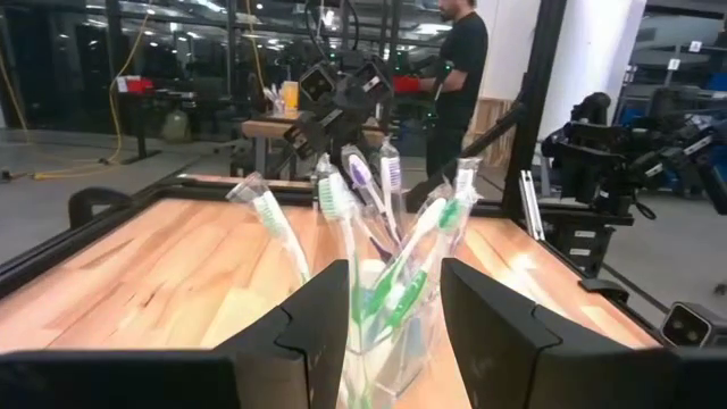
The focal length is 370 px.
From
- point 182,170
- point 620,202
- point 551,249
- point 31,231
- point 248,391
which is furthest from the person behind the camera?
point 182,170

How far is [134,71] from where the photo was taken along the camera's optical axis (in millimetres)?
4238

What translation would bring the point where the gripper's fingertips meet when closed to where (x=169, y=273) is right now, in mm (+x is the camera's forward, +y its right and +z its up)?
(358, -261, -64)

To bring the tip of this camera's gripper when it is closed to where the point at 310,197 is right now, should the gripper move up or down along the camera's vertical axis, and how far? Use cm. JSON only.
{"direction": "up", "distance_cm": 4.2}

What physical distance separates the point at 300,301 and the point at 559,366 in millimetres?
48

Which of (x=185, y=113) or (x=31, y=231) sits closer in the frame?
(x=31, y=231)

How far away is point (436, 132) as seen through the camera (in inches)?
85.26

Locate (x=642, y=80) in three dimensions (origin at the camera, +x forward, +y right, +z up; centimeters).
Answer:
(425.8, 323.7, 149.7)

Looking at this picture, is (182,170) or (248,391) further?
(182,170)

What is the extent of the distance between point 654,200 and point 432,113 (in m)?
3.826

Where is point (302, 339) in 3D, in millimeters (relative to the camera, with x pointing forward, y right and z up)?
(61, -10, -22)

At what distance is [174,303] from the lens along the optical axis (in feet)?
1.330

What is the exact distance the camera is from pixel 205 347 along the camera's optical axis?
0.346m

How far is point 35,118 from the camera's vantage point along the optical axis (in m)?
4.433

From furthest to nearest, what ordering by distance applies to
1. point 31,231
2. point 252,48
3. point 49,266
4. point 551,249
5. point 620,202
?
1. point 252,48
2. point 31,231
3. point 620,202
4. point 551,249
5. point 49,266

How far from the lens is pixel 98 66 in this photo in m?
4.283

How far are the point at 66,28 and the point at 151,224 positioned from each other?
5084mm

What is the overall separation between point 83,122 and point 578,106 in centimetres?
536.2

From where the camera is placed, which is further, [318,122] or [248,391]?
[318,122]

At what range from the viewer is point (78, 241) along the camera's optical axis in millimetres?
508

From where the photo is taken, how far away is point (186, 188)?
75.6 centimetres

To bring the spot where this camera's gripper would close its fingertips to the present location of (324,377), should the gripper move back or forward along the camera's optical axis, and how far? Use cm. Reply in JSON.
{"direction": "back", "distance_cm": 3.9}

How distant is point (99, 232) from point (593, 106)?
2742 mm

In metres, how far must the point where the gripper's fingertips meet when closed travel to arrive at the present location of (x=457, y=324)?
0.024

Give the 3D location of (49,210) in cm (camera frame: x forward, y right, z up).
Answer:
(267.5, -232.7, -2.0)

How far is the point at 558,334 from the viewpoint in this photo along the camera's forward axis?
6.2 cm

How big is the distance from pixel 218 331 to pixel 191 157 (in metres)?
4.532
